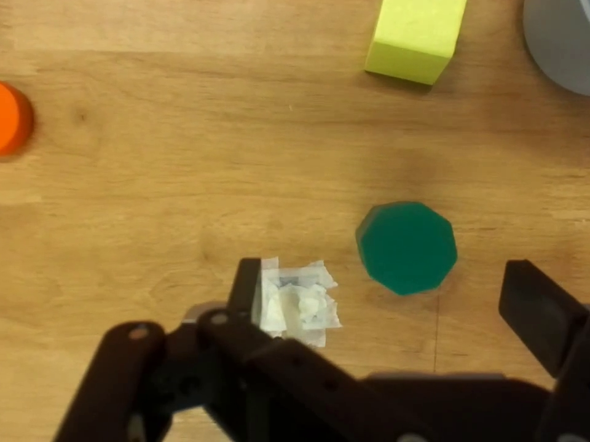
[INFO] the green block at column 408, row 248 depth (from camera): 180mm
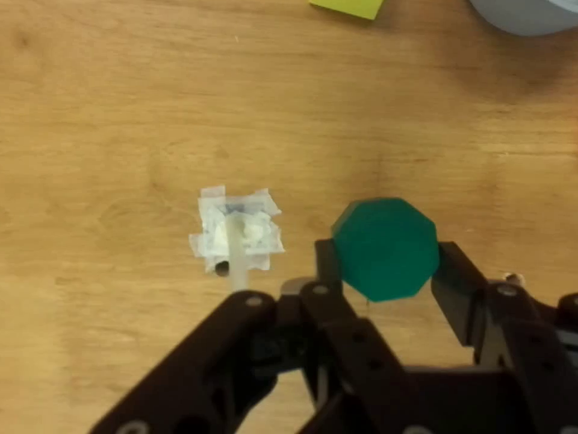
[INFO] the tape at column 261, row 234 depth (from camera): 234mm
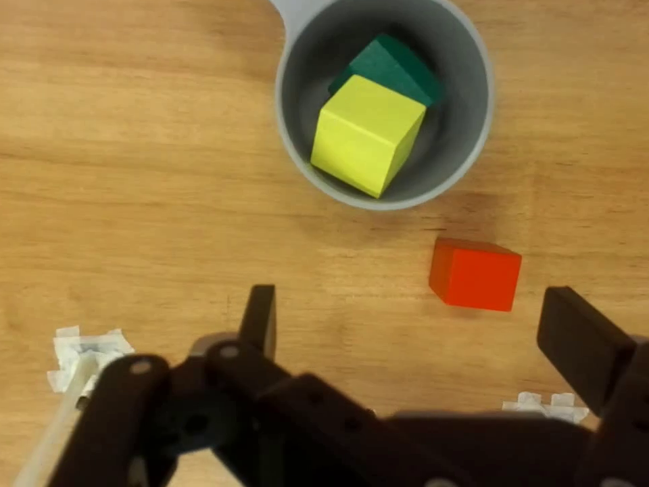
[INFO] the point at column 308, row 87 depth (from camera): 239mm
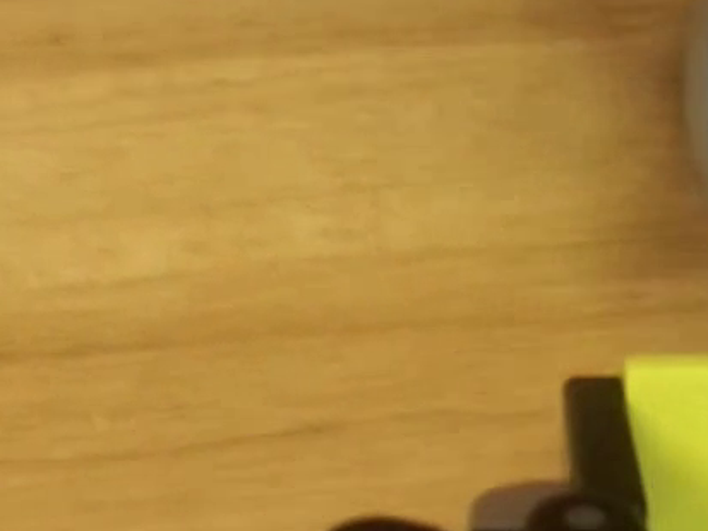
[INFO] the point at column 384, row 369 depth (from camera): 226mm
